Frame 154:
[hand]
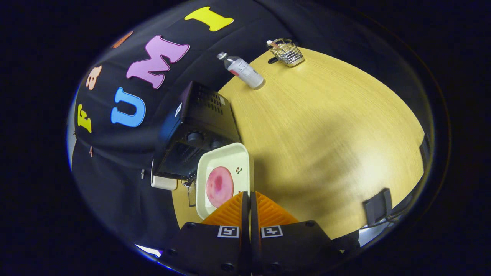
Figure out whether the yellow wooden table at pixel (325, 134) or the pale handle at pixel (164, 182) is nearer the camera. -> yellow wooden table
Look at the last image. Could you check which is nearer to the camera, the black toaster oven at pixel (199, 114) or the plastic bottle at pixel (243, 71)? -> black toaster oven
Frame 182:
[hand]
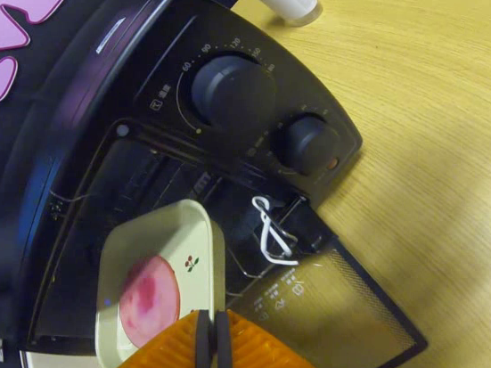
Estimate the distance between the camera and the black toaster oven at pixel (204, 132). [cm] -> 13.1
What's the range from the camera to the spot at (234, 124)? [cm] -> 12.8
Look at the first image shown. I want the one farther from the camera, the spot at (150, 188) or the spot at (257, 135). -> spot at (150, 188)
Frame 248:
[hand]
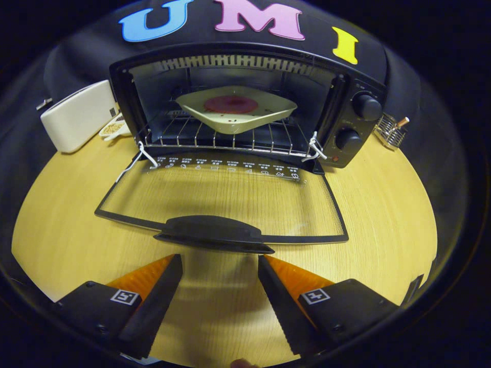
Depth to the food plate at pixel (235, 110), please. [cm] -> 21.8
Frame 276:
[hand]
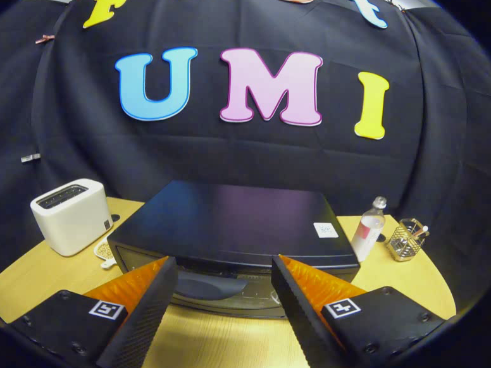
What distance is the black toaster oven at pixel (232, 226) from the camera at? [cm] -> 27.9
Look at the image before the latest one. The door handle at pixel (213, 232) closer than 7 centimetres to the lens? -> No.
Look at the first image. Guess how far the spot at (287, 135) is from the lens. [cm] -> 28.3
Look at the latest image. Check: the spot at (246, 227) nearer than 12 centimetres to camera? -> No.
